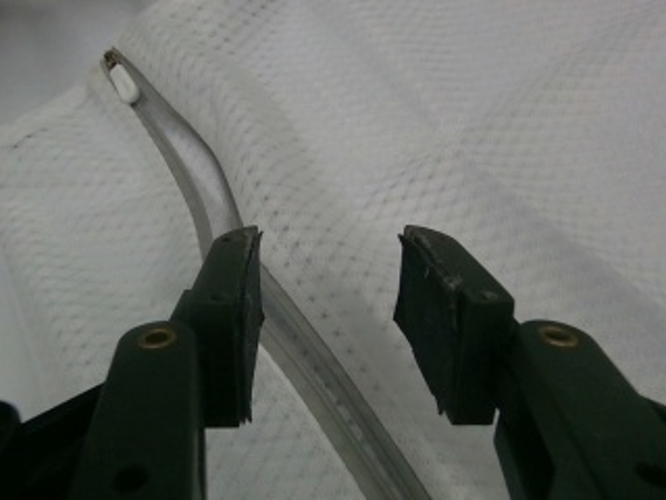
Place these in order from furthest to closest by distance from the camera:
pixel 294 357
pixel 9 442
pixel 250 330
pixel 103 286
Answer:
pixel 103 286, pixel 294 357, pixel 250 330, pixel 9 442

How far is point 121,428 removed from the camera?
0.05 metres

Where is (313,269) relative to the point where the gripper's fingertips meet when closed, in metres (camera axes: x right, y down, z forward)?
(-0.008, -0.002, 0.036)

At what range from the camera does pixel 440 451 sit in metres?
0.12

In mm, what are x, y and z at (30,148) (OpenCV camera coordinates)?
(-142, -47, 202)

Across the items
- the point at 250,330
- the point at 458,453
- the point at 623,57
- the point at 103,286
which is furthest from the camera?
the point at 623,57

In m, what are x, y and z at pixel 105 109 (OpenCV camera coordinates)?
(-0.110, -0.068, 0.210)

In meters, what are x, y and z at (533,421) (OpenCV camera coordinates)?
(0.027, 0.023, 0.063)

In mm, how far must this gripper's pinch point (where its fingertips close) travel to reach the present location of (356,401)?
46

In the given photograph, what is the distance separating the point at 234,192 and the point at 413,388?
0.312 feet

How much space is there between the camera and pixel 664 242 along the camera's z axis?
0.553 feet

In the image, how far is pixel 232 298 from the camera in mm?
77

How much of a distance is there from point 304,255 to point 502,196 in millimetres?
81

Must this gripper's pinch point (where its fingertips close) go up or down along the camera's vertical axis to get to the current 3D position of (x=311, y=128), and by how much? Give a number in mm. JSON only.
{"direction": "up", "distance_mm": 62}

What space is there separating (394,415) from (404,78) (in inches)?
5.74

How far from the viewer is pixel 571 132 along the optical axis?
7.49 inches

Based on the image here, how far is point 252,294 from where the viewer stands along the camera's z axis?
90 mm

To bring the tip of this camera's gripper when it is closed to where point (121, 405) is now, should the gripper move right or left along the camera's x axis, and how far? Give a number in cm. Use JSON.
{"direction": "left", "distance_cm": 2.9}

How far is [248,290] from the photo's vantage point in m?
0.09

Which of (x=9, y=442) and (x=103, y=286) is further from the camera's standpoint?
(x=103, y=286)

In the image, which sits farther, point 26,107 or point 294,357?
point 26,107

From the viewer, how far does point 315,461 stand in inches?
5.37

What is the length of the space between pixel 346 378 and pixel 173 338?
0.08 metres

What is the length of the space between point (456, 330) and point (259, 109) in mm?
139

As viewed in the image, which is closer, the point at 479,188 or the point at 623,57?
the point at 479,188

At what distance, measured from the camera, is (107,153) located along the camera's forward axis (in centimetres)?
19.9

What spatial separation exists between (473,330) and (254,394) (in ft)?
0.30
